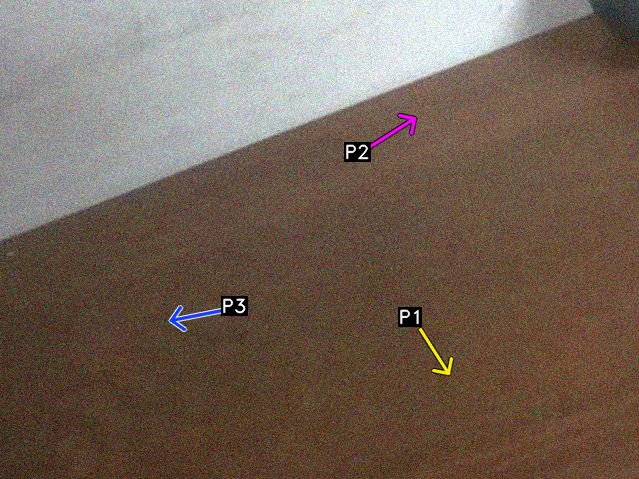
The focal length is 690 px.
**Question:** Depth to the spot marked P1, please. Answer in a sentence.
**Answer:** The spot marked P1 sits 33.2 centimetres from the camera.

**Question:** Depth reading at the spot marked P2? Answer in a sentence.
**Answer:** The range from the camera to the spot marked P2 is 56.2 centimetres.

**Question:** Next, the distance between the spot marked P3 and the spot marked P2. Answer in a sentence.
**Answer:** The segment joining the spot marked P3 and the spot marked P2 has a length of 25.3 centimetres.

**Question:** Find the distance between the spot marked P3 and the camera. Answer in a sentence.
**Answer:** The spot marked P3 sits 46.0 centimetres from the camera.

